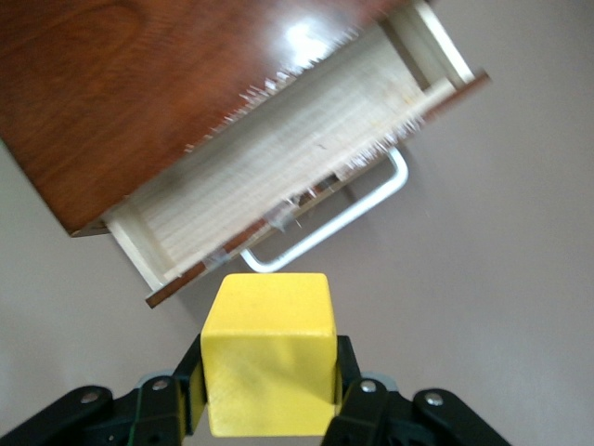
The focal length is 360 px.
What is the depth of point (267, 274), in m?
0.176
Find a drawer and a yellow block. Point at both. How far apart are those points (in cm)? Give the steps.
Drawer: at (312, 130), depth ≈ 34.5 cm
Yellow block: at (269, 332), depth ≈ 13.1 cm
Gap in the image plane ≈ 13.1 cm
Depth gap = 34.5 - 13.1 = 21.4 cm
Straight-line distance = sqrt(gap in the image plane^2 + depth gap^2) = sqrt(13.1^2 + 21.4^2) = 25.1 cm
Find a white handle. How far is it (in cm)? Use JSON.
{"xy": [399, 178], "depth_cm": 32.4}
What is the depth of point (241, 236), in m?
0.288
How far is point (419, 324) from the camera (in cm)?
47.6
